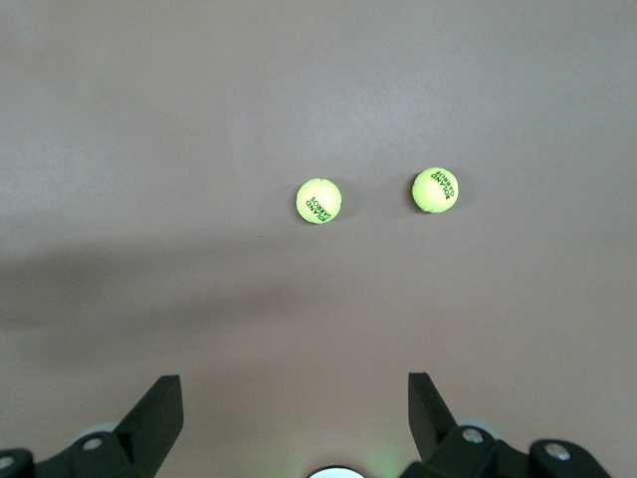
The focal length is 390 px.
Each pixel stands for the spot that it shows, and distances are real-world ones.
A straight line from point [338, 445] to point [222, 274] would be 38.1 centimeters long.
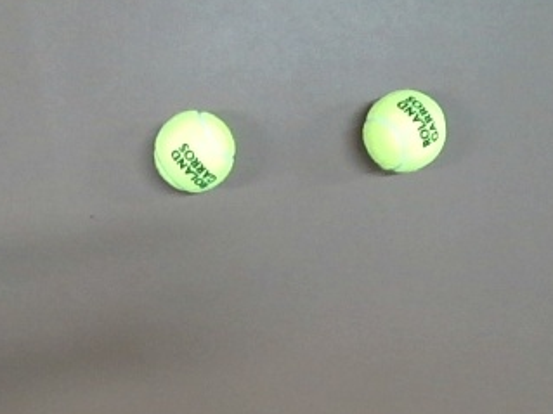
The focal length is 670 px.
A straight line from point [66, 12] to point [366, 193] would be 30.9 centimeters long.
